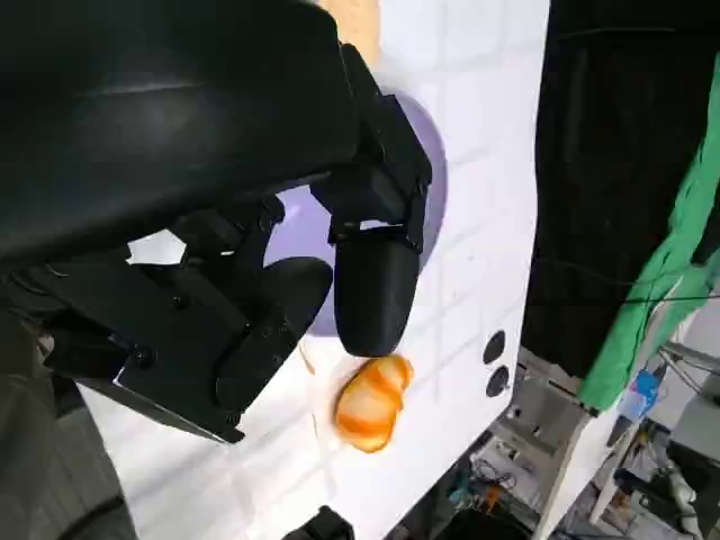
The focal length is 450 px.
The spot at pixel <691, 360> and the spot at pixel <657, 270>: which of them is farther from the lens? the spot at pixel <691, 360>
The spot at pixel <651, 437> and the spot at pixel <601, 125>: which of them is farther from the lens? the spot at pixel <651, 437>
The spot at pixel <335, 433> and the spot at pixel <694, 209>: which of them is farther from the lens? the spot at pixel <694, 209>
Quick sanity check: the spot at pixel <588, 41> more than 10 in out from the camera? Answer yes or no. yes
